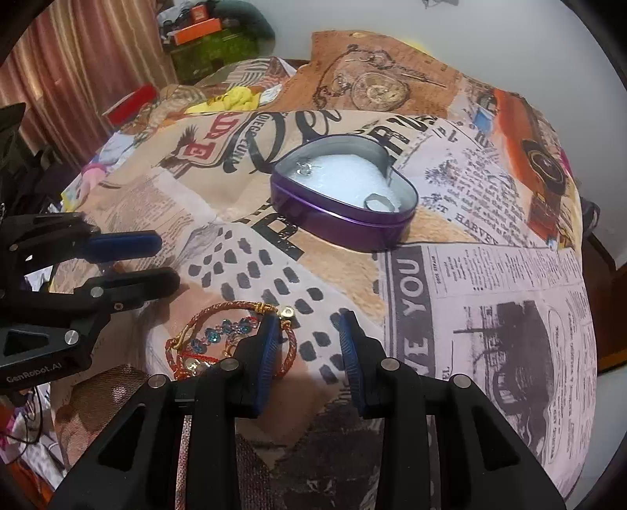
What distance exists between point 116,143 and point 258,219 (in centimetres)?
81.4

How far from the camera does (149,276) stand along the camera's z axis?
0.10m

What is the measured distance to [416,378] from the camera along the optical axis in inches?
2.71

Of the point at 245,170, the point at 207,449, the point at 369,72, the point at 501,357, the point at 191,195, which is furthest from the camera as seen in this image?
the point at 369,72

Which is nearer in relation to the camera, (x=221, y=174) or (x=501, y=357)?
(x=501, y=357)

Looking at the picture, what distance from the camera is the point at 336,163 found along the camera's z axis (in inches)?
7.25

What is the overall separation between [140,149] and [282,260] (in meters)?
0.34

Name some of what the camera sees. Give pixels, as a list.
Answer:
- silver ring (378, 203)

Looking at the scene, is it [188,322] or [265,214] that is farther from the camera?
[265,214]

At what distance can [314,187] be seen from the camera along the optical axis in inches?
6.39

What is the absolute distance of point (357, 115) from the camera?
28.5 cm

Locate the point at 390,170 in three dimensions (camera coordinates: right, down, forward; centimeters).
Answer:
(6.6, -6.9, 17.2)

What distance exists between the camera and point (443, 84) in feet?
1.22

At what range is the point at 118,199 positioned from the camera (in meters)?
0.20

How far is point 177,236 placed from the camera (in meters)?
0.17

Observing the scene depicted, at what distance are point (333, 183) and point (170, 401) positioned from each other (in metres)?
0.16

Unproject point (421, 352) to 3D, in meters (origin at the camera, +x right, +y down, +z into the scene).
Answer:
(0.066, 0.053, 0.120)

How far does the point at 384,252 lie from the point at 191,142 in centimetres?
27.1
